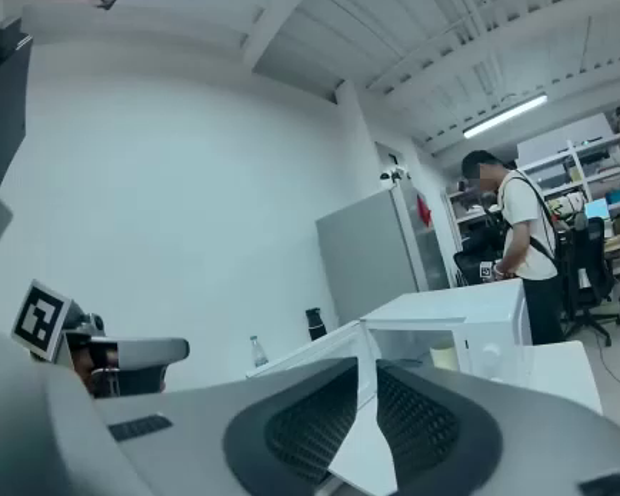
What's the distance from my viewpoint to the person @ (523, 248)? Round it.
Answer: Roughly 0.74 m
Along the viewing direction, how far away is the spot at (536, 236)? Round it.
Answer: Roughly 0.70 m
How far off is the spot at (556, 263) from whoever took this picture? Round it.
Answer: Roughly 0.65 m
